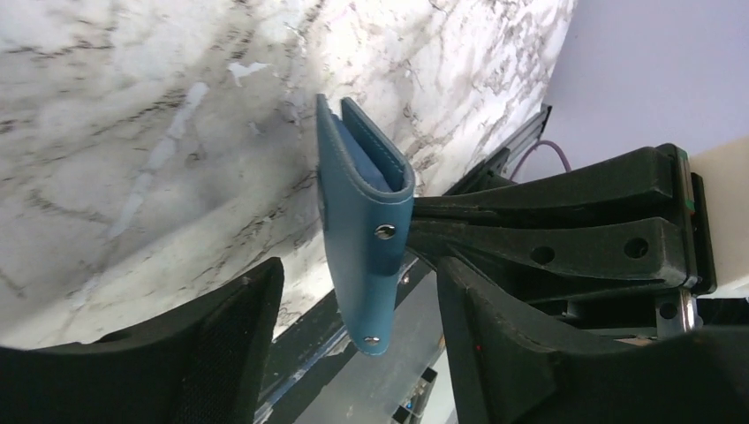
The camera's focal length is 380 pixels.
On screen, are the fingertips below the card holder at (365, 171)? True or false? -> True.
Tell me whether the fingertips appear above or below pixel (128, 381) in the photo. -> Above.
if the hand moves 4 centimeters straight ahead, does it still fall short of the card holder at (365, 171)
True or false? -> False.
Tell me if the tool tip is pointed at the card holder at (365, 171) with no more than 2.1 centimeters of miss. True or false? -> False.
